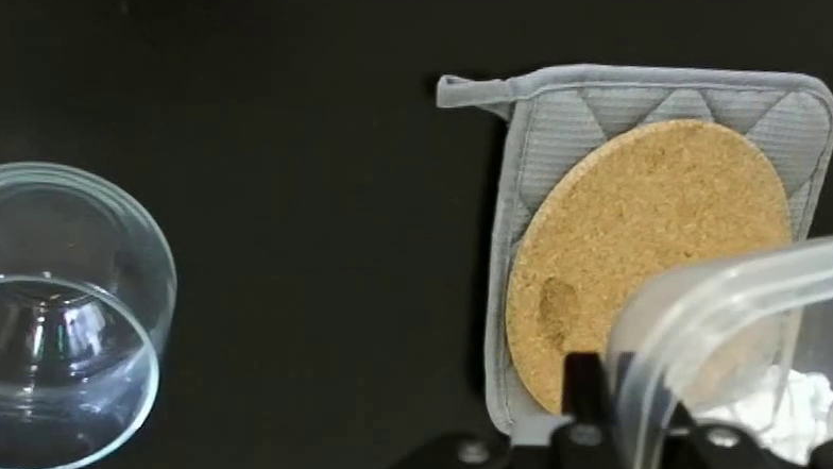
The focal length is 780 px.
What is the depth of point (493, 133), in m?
0.375
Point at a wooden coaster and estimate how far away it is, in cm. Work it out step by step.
Position in the image: (667, 202)
Edges: (507, 331), (757, 149)
Apparent span = √((757 - 507)² + (331 - 149)²) = 309 px
True span ≈ 16.6 cm
Depth = focal length × true span / apparent span = 780 × 16.6 / 309 = 41.9 cm
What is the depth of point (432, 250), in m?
0.391
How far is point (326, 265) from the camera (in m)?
0.372
